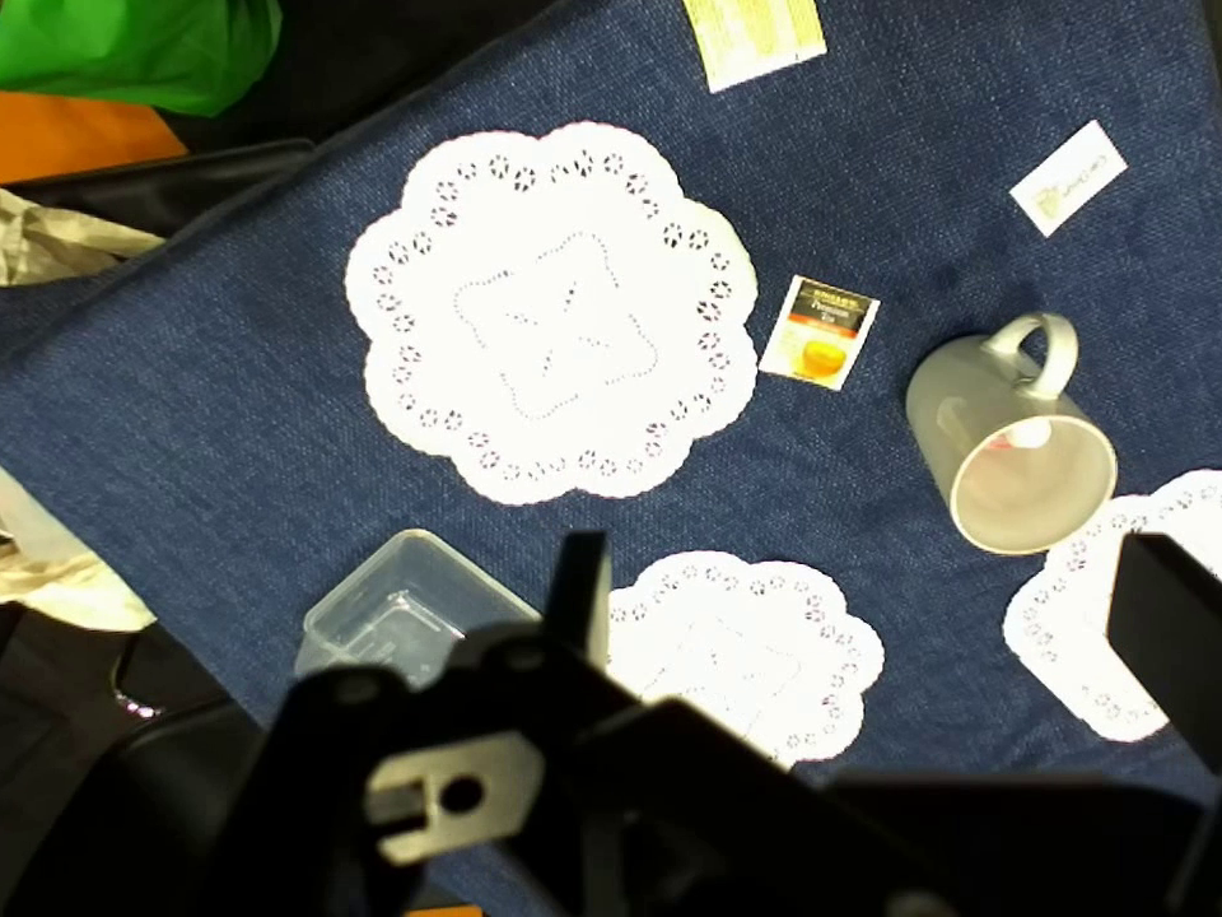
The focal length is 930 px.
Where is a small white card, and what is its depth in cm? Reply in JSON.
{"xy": [1085, 163], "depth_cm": 53.7}
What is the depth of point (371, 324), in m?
0.563
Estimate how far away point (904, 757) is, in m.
0.790
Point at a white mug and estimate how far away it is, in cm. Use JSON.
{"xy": [1039, 475], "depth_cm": 56.4}
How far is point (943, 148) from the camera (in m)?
0.528
